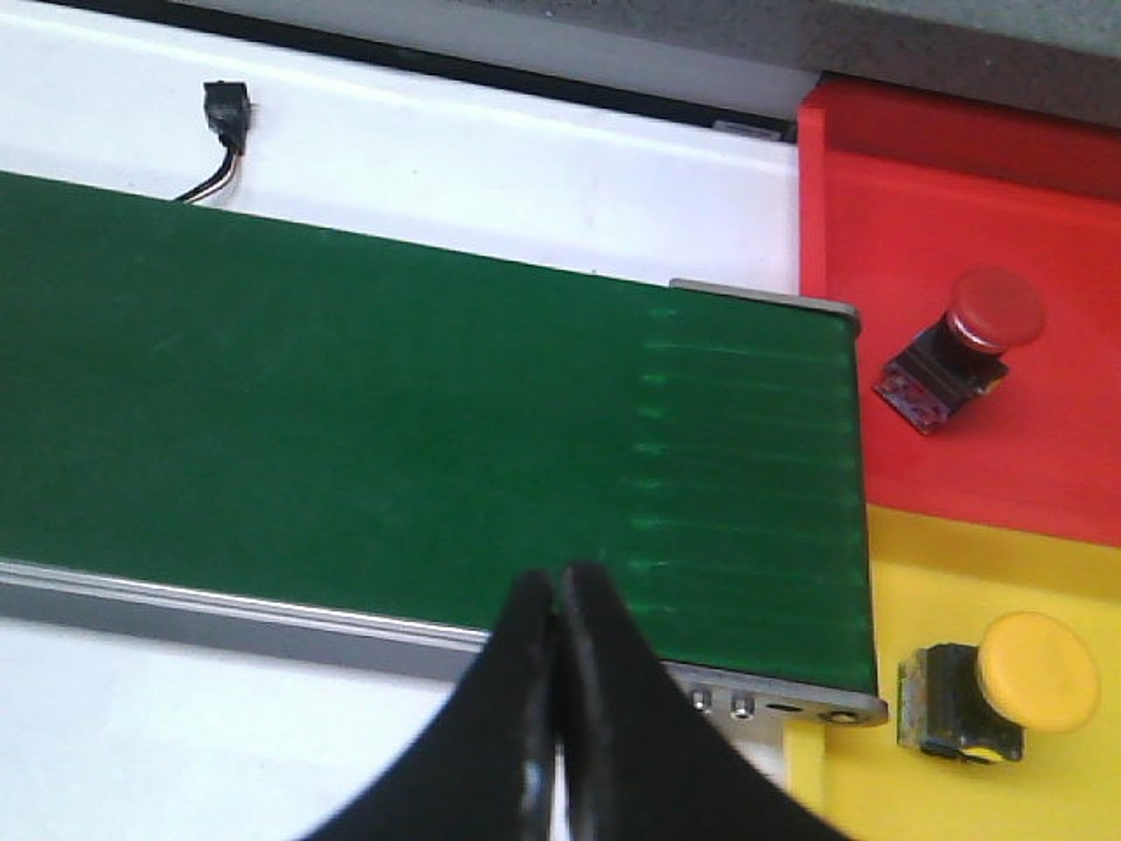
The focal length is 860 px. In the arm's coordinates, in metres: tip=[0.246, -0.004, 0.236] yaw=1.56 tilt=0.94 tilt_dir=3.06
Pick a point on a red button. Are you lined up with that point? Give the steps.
Red button: pixel (994, 314)
Where the gripper would land if it went straight down: (530, 815)
Error right in the picture ≈ 0.184 m
Error up in the picture ≈ 0.179 m
Picture right, in the arm's axes = (cos(yaw), sin(yaw)) = (cos(1.56), sin(1.56)) = (0.011, 1.000)
Picture up, in the arm's axes = (-sin(yaw), cos(yaw)) = (-1.000, 0.011)
Move = error right * picture right + error up * picture up = 0.184 * (0.011, 1.000) + 0.179 * (-1.000, 0.011) = (-0.177, 0.186) m
Goal = tip + move = (0.246, -0.004) + (-0.177, 0.186) = (0.069, 0.182) m
Distance to move = sqrt((-0.177)^2 + 0.186^2) = 0.257 m
Lined up (within 0.02 m)? 0.257 >= 0.02, so no
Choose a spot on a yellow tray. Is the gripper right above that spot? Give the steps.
Yellow tray: pixel (948, 577)
Where the gripper would land if it went straight down: (530, 815)
Error right in the picture ≈ 0.179 m
Error up in the picture ≈ 0.099 m
Picture right, in the arm's axes = (cos(yaw), sin(yaw)) = (cos(1.56), sin(1.56)) = (0.011, 1.000)
Picture up, in the arm's axes = (-sin(yaw), cos(yaw)) = (-1.000, 0.011)
Move = error right * picture right + error up * picture up = 0.179 * (0.011, 1.000) + 0.099 * (-1.000, 0.011) = (-0.097, 0.180) m
Goal = tip + move = (0.246, -0.004) + (-0.097, 0.180) = (0.149, 0.176) m
Distance to move = sqrt((-0.097)^2 + 0.180^2) = 0.204 m
Lined up (within 0.02 m)? 0.204 >= 0.02, so no
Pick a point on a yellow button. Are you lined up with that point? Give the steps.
Yellow button: pixel (1037, 673)
Where the gripper would land if it went straight down: (530, 815)
Error right in the picture ≈ 0.160 m
Error up in the picture ≈ 0.039 m
Picture right, in the arm's axes = (cos(yaw), sin(yaw)) = (cos(1.56), sin(1.56)) = (0.011, 1.000)
Picture up, in the arm's axes = (-sin(yaw), cos(yaw)) = (-1.000, 0.011)
Move = error right * picture right + error up * picture up = 0.160 * (0.011, 1.000) + 0.039 * (-1.000, 0.011) = (-0.037, 0.160) m
Goal = tip + move = (0.246, -0.004) + (-0.037, 0.160) = (0.209, 0.156) m
Distance to move = sqrt((-0.037)^2 + 0.160^2) = 0.164 m
Lined up (within 0.02 m)? 0.164 >= 0.02, so no
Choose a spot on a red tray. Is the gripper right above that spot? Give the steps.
Red tray: pixel (923, 188)
Where the gripper would land if it went straight down: (530, 815)
Error right in the picture ≈ 0.222 m
Error up in the picture ≈ 0.325 m
Picture right, in the arm's axes = (cos(yaw), sin(yaw)) = (cos(1.56), sin(1.56)) = (0.011, 1.000)
Picture up, in the arm's axes = (-sin(yaw), cos(yaw)) = (-1.000, 0.011)
Move = error right * picture right + error up * picture up = 0.222 * (0.011, 1.000) + 0.325 * (-1.000, 0.011) = (-0.323, 0.226) m
Goal = tip + move = (0.246, -0.004) + (-0.323, 0.226) = (-0.077, 0.222) m
Distance to move = sqrt((-0.323)^2 + 0.226^2) = 0.394 m
Lined up (within 0.02 m)? 0.394 >= 0.02, so no
